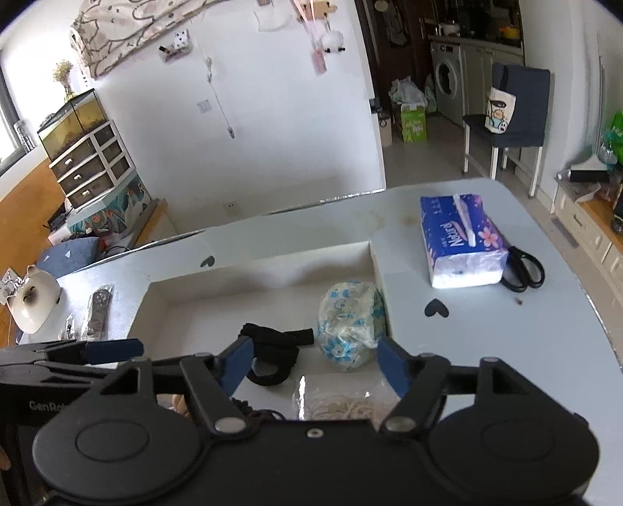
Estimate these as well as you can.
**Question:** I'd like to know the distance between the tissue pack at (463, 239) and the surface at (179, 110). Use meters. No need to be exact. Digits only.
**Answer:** 1.26

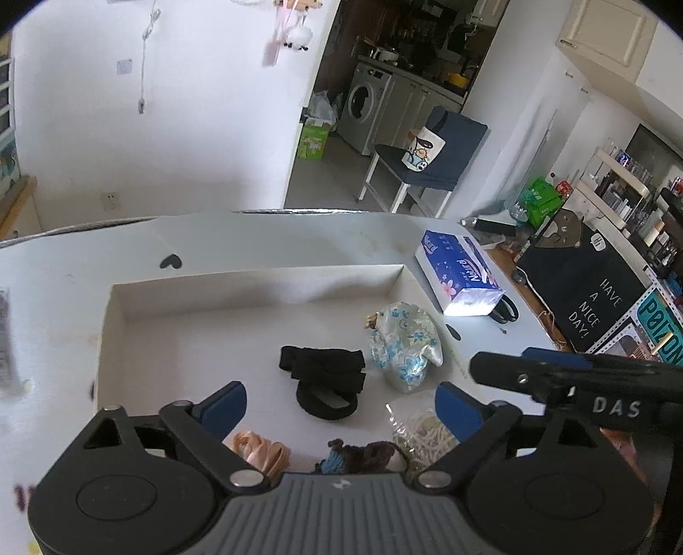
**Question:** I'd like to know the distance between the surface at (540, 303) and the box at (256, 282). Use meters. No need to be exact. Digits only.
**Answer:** 1.60

